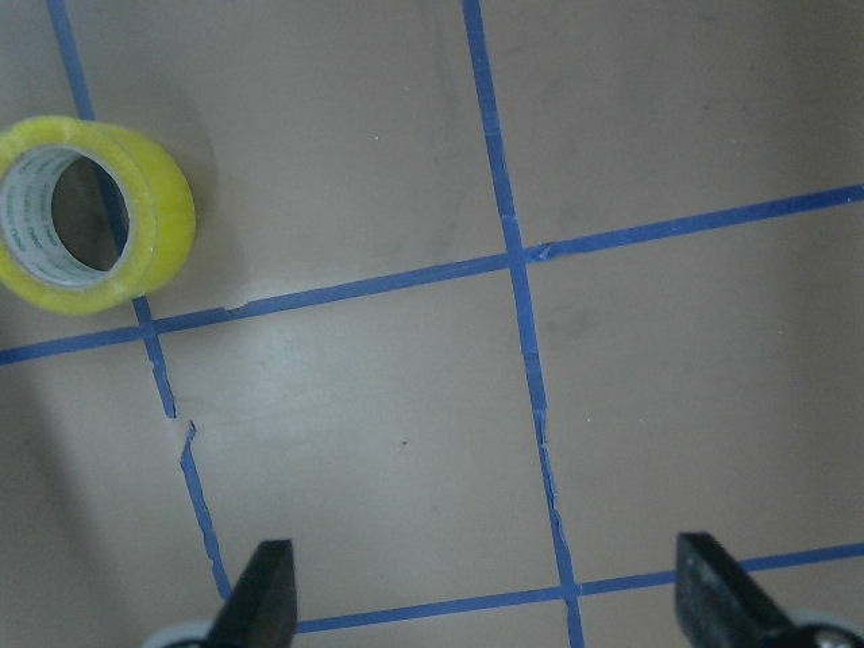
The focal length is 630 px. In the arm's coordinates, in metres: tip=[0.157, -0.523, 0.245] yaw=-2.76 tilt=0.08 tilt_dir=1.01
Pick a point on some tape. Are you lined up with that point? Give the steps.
Tape: at (41, 270)
Where the gripper would land: (478, 352)
Offset right in the image ≈ -0.258 m
Offset up in the image ≈ 0.063 m
Image right, in the arm's axes = (cos(yaw), sin(yaw)) = (cos(-2.76), sin(-2.76)) = (-0.928, -0.372)
Image up, in the arm's axes = (-sin(yaw), cos(yaw)) = (0.372, -0.928)
Move = offset right · image right + offset up · image up = -0.258 · (-0.928, -0.372) + 0.063 · (0.372, -0.928) = (0.263, 0.038) m
Target = tip + move = (0.157, -0.523) + (0.263, 0.038) = (0.420, -0.485) m
Length of the move = √(0.263² + 0.038²) = 0.266 m
Lined up (within 0.02 m)? 0.266 ≥ 0.02, so no
